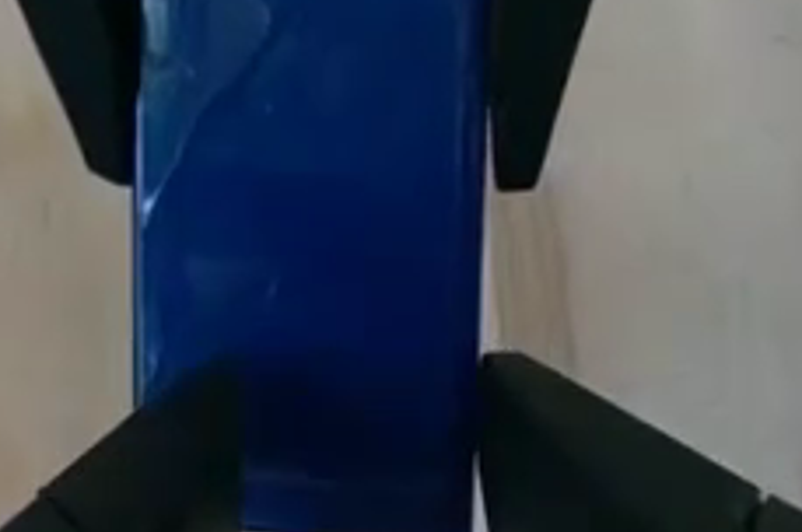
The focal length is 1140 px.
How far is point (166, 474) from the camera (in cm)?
7.7
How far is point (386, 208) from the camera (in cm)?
10.5
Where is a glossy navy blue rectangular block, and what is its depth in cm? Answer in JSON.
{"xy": [309, 117], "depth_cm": 10.5}
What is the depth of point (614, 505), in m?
0.07
